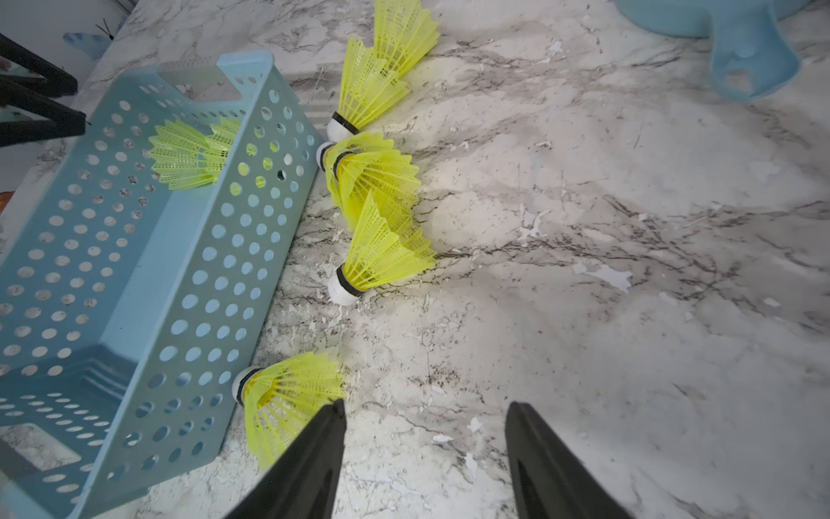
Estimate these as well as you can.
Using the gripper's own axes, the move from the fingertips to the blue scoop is 20 cm right, 11 cm up and 14 cm forward.
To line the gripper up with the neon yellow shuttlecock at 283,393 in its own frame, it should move 9 cm left and 7 cm down.
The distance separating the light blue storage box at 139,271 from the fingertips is 36 cm.
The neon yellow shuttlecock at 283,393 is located 14 cm from the end effector's fingertips.
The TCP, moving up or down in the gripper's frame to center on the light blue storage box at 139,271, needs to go 6 cm down.
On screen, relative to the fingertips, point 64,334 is higher.
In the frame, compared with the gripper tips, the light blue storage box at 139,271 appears higher.
